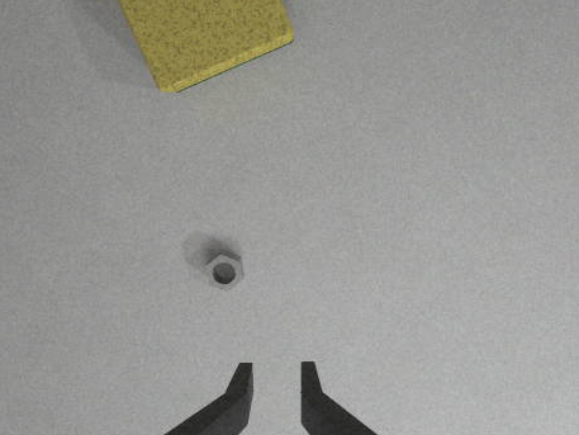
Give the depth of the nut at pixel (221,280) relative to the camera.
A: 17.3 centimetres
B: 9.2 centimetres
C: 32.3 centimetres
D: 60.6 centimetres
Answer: C
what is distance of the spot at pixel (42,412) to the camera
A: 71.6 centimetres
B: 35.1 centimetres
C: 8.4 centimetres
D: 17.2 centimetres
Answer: B
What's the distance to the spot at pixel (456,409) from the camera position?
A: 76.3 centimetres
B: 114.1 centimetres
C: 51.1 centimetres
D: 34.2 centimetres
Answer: D
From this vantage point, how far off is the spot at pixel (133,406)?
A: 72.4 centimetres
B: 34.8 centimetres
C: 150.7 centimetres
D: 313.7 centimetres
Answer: B
